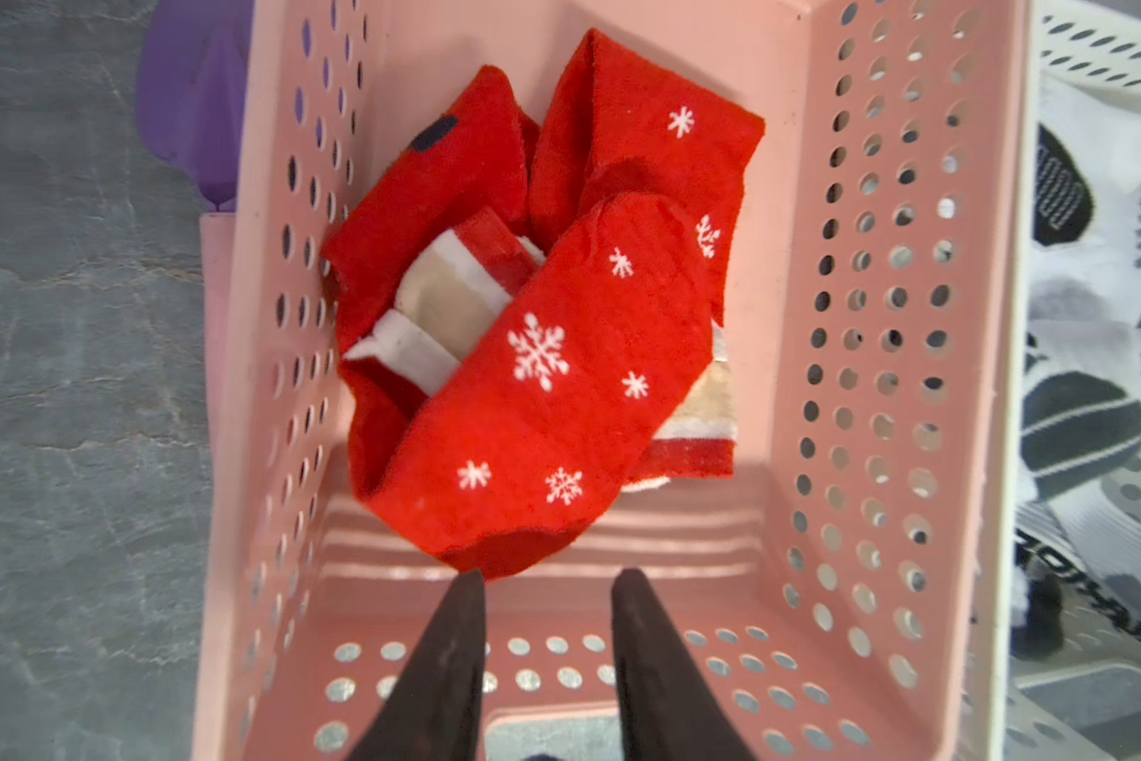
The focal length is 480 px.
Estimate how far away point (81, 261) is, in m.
0.159
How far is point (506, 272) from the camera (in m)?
0.163
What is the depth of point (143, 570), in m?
0.165
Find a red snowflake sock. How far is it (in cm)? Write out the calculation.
Location: (516, 454)
Edges: (434, 555), (696, 236)
Size in the image = sqrt((696 - 434)^2 + (555 - 236)^2) = 413 px
Real size ≈ 14.1 cm
Depth = focal length * real size / size in the image = 480 * 14.1 / 413 = 16.4 cm
